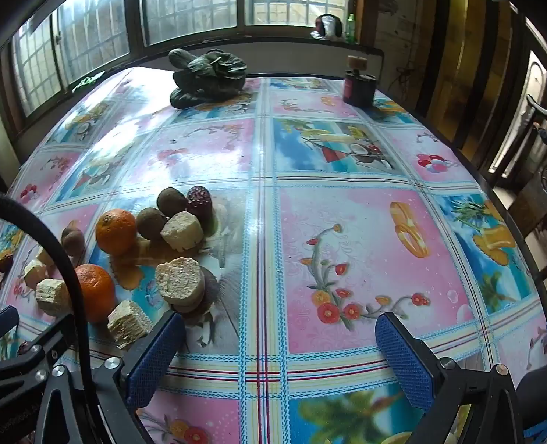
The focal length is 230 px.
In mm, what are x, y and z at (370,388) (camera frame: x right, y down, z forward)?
(48, 79, 81)

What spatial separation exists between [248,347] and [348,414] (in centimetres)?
6.1

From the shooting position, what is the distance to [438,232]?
14.7cm

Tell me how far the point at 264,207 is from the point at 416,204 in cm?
12.9

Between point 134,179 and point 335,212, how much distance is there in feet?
0.627

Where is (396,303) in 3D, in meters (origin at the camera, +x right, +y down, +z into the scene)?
(0.072, 0.045, 0.111)

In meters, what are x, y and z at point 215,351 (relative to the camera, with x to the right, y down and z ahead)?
(-0.029, 0.063, 0.096)

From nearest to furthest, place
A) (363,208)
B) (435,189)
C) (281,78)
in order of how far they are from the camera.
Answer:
(363,208)
(435,189)
(281,78)

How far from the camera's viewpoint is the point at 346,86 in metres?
0.329

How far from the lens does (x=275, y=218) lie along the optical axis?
0.512ft

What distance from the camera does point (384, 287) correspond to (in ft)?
0.390

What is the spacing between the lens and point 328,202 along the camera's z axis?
0.546ft

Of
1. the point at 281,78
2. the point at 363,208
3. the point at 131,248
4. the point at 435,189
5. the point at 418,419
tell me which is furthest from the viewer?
the point at 281,78

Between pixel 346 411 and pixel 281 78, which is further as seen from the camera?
pixel 281 78

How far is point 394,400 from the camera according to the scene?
0.074 meters

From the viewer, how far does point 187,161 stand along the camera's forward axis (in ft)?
0.686

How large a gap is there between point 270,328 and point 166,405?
70 mm

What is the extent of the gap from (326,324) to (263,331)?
0.033m

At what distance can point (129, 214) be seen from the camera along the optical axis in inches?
5.28

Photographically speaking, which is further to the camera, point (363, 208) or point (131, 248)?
point (363, 208)

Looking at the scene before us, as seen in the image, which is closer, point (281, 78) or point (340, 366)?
point (340, 366)

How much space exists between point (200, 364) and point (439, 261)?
166mm

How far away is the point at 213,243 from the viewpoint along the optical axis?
5.61 inches
